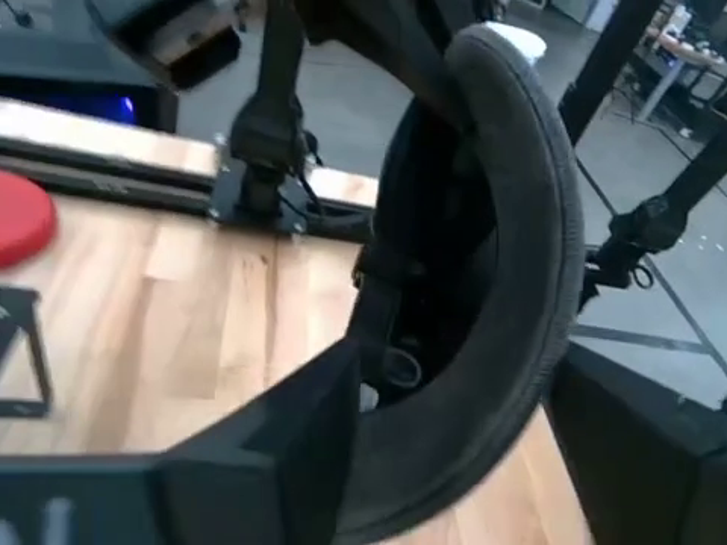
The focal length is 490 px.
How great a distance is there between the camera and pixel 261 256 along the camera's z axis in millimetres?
651

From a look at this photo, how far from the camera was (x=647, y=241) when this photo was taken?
2.471 feet

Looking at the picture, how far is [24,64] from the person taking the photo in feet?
3.768

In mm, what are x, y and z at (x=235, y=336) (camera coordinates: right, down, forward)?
(-137, 70, 547)

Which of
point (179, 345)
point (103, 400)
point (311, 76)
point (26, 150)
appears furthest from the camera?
point (311, 76)

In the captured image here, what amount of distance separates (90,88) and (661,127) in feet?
17.868

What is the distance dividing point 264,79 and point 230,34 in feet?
1.351

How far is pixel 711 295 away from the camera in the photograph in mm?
2769

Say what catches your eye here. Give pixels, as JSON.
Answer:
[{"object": "brim", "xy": [508, 259]}]

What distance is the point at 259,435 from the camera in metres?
0.065

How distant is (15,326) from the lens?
341mm

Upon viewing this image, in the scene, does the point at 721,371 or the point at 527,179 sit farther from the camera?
the point at 721,371

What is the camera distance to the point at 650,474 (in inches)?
2.49

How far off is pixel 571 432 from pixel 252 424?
0.058 meters

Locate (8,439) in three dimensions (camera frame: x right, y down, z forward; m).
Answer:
(-0.282, 0.134, 0.418)

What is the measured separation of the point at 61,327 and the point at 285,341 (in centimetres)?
21.4

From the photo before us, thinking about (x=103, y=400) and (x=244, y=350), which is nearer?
(x=103, y=400)

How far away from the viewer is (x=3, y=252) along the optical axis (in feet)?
1.727
